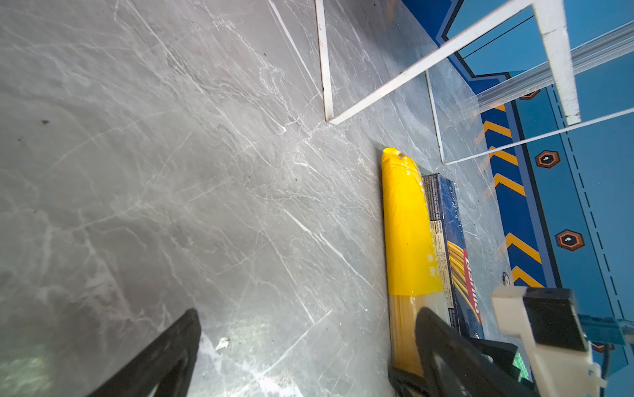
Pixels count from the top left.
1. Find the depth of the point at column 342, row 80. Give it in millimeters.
The depth is 260 millimeters.
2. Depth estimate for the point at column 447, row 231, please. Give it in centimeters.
Close to 27.8 centimeters.
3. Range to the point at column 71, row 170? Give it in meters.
It's about 0.109 meters away.
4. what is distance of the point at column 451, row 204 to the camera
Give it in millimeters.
Roughly 298 millimeters.
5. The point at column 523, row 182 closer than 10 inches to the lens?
no
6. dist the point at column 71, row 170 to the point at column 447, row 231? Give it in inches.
Estimated: 13.4 inches.
